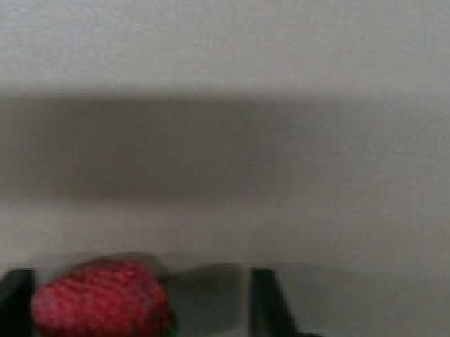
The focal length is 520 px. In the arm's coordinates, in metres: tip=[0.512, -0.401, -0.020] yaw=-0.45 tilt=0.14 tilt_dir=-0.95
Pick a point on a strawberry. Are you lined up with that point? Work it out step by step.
Strawberry: pixel (107, 318)
Going straight down, the gripper lands at: (139, 292)
Gap right in the image ≈ -0.009 m
Gap up in the image ≈ 0.012 m, after correcting for the viewing angle (in raw pixels, the point is below the landing spot)
Image right, in the arm's axes = (cos(yaw), sin(yaw)) = (cos(-0.45), sin(-0.45)) = (0.900, -0.435)
Image up, in the arm's axes = (-sin(yaw), cos(yaw)) = (0.435, 0.900)
Move = gap right · image right + gap up · image up = -0.009 · (0.900, -0.435) + 0.012 · (0.435, 0.900) = (-0.003, 0.015) m
Target = tip + move = (0.512, -0.401) + (-0.003, 0.015) = (0.509, -0.386) m
Length of the move = √((-0.003)² + 0.015²) = 0.015 m
Lined up (within 0.02 m)? 0.015 < 0.02, so yes
